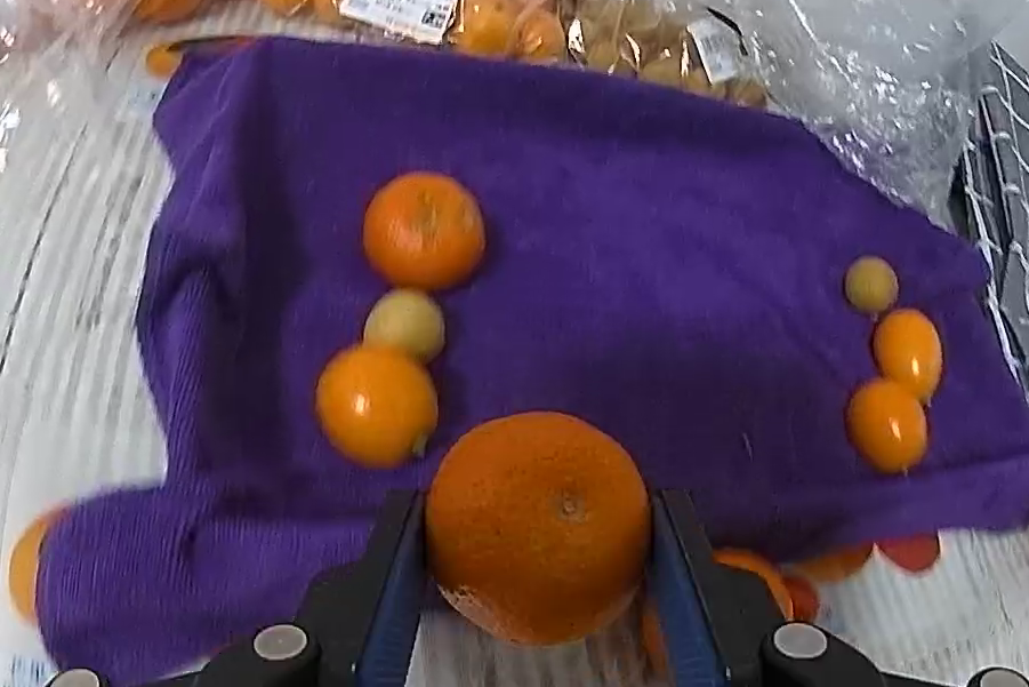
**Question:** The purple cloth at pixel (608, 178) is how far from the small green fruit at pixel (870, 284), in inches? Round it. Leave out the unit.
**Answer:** 5

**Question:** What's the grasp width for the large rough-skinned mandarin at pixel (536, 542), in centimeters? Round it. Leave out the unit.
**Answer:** 4

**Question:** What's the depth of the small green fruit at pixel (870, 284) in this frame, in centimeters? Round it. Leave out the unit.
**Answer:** 30

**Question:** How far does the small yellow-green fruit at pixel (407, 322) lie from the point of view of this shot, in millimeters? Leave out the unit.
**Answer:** 209

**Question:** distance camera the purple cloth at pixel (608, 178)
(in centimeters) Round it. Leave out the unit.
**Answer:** 31

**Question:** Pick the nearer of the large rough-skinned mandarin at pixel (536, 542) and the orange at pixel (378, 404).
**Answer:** large rough-skinned mandarin

